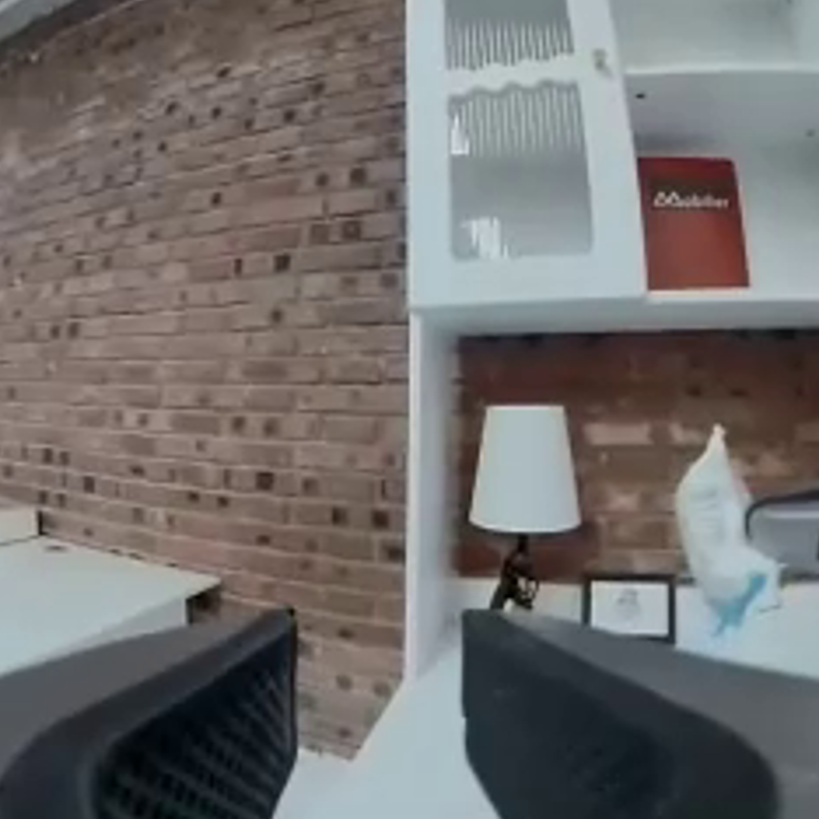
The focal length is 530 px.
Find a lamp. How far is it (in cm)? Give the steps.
Pixel: (523, 477)
Edge pixels: (474, 507), (575, 507)
Size in pixels = 575 - 474 = 101 px
True size ≈ 14.3 cm
Depth = focal length · true size / size in pixels = 530 · 14.3 / 101 = 75.0 cm
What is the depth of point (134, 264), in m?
1.289
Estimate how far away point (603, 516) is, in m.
0.881
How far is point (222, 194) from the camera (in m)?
1.217
